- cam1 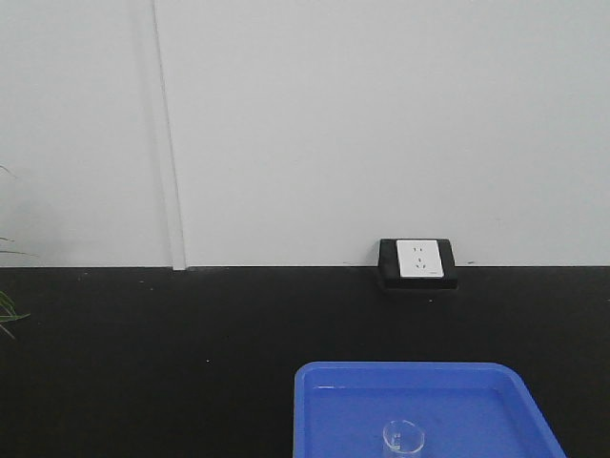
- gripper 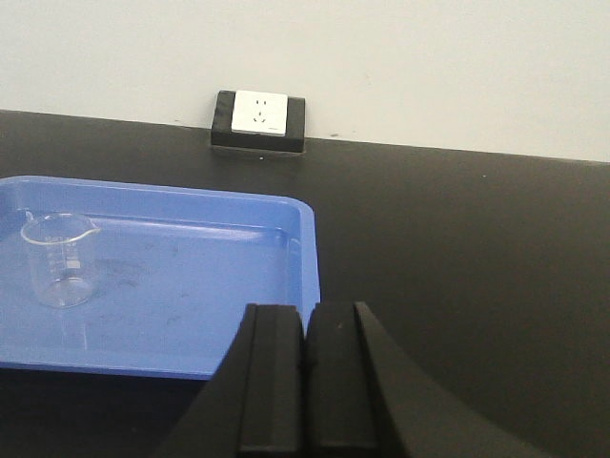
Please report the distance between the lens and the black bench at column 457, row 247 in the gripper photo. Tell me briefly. Depth: 52.2 centimeters.
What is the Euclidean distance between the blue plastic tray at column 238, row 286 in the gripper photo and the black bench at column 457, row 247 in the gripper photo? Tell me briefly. About 25.1 centimeters apart.
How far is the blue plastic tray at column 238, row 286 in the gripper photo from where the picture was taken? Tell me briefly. Maybe 41.7 centimeters.
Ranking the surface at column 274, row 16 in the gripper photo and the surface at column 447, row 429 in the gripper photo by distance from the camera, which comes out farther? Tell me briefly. That would be the surface at column 274, row 16 in the gripper photo.
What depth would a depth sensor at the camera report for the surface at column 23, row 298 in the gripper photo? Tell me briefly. Estimated at 38.0 centimeters.
